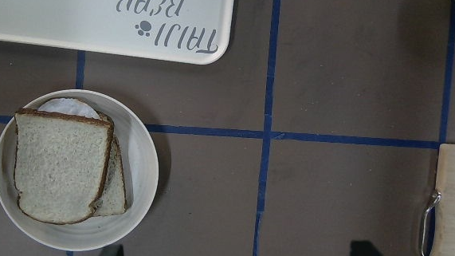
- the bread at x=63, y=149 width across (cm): 10.6
